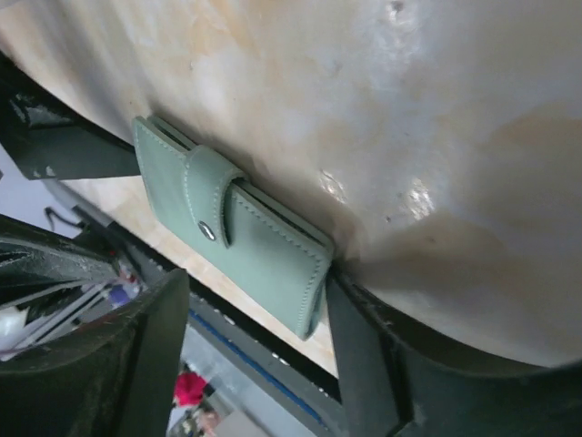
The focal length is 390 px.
The spot at <207, 360> is how far from the camera?
A) 1.604m
B) 0.612m
C) 0.378m
D) 0.991m
Answer:
B
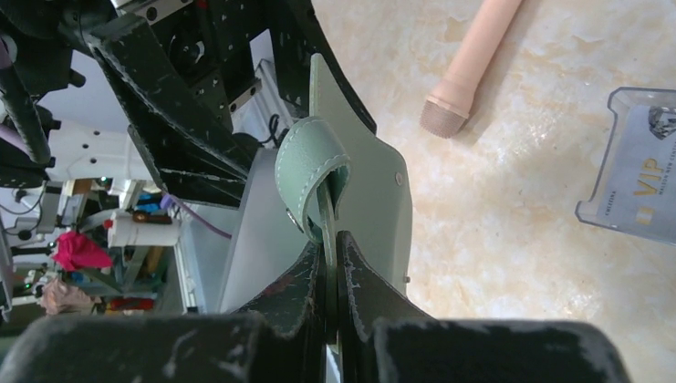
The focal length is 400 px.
The spot at <188, 81> is how far from the camera?
A) 0.209m
B) 0.101m
Answer:
A
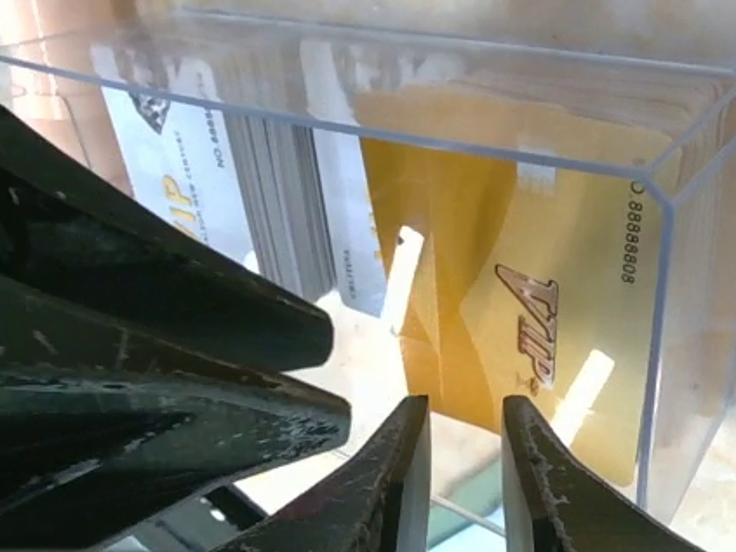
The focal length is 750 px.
The spot at <183, 404> is how far from the camera?
A) 0.128m
B) 0.224m
Answer:
A
